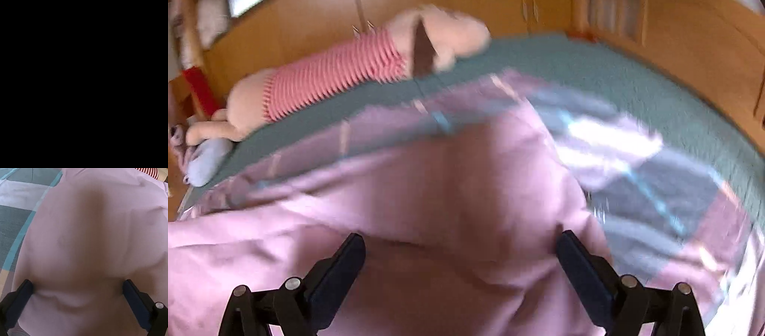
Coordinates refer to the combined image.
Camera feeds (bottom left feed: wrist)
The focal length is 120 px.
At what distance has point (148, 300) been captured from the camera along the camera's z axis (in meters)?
0.074

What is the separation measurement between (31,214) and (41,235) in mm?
169

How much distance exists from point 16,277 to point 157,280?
0.153 meters

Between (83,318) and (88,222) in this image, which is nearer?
(83,318)

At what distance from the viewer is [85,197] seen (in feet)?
0.429

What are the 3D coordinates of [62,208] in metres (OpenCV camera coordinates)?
(-0.024, -0.048, 0.124)

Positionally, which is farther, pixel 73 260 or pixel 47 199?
pixel 47 199

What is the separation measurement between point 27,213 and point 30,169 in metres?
0.275

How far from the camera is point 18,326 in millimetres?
134

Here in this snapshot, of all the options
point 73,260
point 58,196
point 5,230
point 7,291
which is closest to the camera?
point 73,260

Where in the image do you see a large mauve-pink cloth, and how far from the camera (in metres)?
(106,221), 0.126 metres

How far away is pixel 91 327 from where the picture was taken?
0.097 m

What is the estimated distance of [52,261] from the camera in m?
0.109

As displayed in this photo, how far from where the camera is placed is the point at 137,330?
0.314ft

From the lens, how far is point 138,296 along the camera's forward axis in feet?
0.262

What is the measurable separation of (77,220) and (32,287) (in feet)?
0.263

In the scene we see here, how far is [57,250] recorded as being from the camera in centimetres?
11.2

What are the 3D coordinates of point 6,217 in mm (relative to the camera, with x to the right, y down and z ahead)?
(-174, -77, 224)
